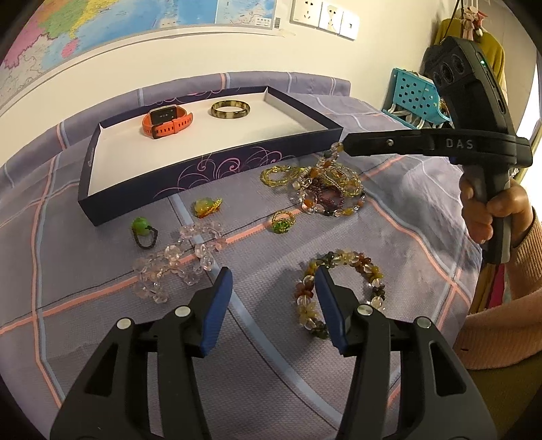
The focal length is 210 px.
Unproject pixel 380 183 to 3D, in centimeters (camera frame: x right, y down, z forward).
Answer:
(12.9, -4.2, 22.3)

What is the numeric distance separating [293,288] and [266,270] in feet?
0.072

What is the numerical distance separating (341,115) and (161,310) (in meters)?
0.405

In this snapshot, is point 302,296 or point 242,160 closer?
point 302,296

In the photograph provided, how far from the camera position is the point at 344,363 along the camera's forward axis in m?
0.099

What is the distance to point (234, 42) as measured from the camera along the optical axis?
0.307m

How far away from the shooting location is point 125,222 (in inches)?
5.66

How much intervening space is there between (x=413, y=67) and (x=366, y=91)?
0.463 meters

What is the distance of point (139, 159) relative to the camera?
19.6 cm

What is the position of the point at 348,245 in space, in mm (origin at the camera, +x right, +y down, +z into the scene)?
(61, 22, 160)

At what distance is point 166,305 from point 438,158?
50.1 centimetres

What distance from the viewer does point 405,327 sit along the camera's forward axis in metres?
0.065

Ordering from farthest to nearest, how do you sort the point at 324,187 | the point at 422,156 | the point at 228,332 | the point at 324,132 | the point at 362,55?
the point at 362,55, the point at 422,156, the point at 324,132, the point at 324,187, the point at 228,332

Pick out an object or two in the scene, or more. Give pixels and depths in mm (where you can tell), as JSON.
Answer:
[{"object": "bangle", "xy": [230, 110]}, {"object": "watch", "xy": [165, 120]}, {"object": "flower bracelet", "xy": [306, 312]}, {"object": "box", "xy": [216, 176], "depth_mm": 186}]

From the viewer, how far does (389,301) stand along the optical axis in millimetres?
128

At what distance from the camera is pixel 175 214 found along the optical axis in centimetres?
15.7

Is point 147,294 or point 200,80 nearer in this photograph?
point 147,294

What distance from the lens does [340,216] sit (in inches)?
7.07
